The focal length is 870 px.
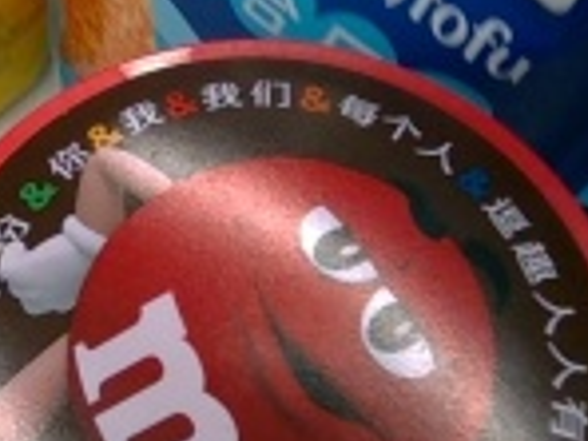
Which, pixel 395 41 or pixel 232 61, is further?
pixel 395 41

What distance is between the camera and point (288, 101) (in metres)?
0.085

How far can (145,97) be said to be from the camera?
0.275ft

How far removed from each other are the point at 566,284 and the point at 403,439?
0.067 feet

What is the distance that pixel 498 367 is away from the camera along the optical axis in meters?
0.078

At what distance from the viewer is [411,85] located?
8.7cm

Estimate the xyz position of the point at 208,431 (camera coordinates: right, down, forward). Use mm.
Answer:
(-7, 18, 74)

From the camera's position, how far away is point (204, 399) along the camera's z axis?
74mm

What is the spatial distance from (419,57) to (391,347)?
63 millimetres

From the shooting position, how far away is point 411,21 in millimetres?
126

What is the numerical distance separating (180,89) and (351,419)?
0.035m

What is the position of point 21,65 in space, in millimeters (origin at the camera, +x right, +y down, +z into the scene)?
(-72, -41, 219)

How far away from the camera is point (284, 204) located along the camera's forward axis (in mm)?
81

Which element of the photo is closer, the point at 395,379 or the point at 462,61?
the point at 395,379

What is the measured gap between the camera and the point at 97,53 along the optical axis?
0.183 meters

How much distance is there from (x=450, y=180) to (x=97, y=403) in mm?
38

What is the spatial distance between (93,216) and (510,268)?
0.038 meters

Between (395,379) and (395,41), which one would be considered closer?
(395,379)

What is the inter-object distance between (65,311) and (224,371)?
1.5 cm

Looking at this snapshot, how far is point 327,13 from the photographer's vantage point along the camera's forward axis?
0.436 ft

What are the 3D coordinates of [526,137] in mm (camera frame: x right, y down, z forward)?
(34, -13, 134)
